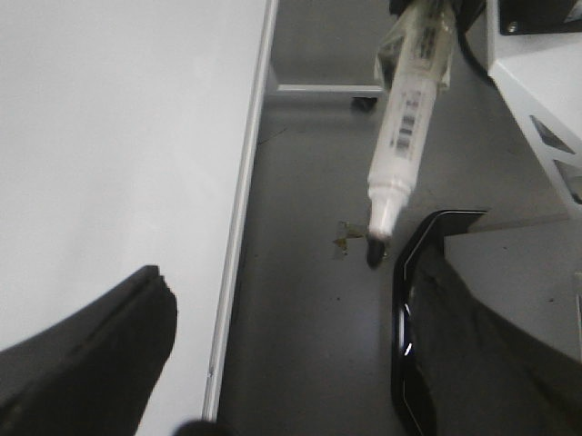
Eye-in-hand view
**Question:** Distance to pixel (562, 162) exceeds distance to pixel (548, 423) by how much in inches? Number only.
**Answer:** 15.8

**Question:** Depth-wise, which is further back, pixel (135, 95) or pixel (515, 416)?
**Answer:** pixel (135, 95)

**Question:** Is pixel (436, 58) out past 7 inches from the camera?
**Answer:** No

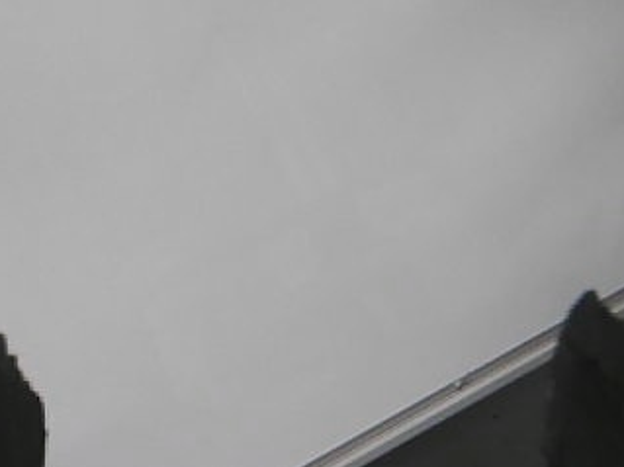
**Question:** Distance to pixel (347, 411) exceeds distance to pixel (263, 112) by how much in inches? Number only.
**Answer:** 3.2

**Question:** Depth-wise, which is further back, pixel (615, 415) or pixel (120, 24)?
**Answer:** pixel (120, 24)

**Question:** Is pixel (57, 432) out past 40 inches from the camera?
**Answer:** No

